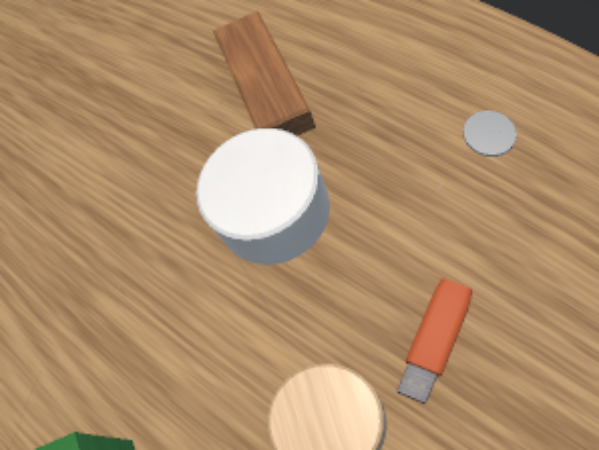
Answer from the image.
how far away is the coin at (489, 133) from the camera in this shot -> The depth of the coin at (489, 133) is 24.6 centimetres.
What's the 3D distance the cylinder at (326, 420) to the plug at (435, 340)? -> A string stretched from the cylinder at (326, 420) to the plug at (435, 340) would measure 5.1 centimetres.
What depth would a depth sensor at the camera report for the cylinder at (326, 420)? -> The cylinder at (326, 420) has a depth from the camera of 19.2 centimetres.
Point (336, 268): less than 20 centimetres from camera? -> no
